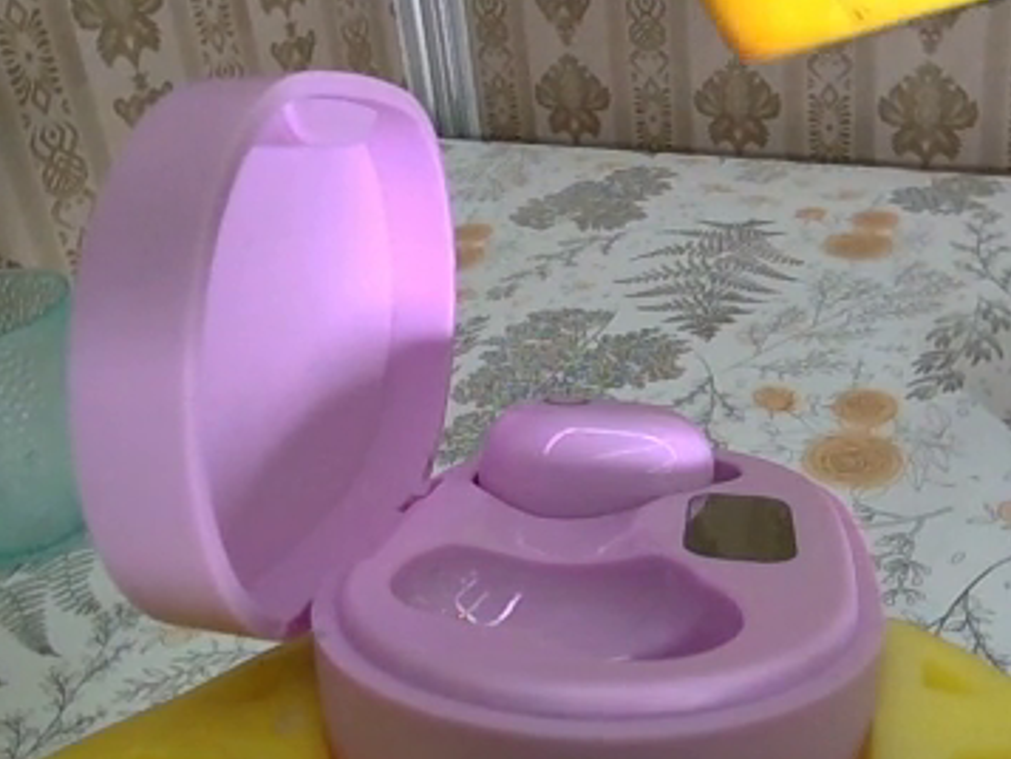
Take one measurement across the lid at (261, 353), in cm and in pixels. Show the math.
Actual size ~ 3.7 cm
Endpoints: (251, 632), (271, 80)
Apparent size = sqrt((271 - 251)**2 + (632 - 80)**2) = 552 px
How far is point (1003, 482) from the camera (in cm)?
41.7
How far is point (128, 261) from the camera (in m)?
0.065
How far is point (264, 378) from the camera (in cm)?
8.4
